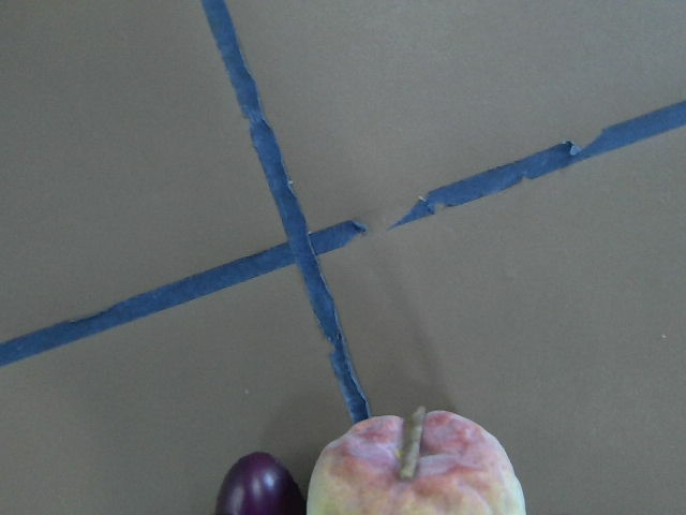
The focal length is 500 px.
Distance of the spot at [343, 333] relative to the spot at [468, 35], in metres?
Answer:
About 0.141 m apart.
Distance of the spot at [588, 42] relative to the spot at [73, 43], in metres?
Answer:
About 0.229 m apart.
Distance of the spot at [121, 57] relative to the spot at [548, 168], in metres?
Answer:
About 0.195 m apart.
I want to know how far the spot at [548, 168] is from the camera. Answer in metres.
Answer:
Looks like 0.215 m.
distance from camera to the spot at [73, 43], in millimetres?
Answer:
Roughly 223 mm from the viewpoint.
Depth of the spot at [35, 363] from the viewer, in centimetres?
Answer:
Depth: 22.2 cm.
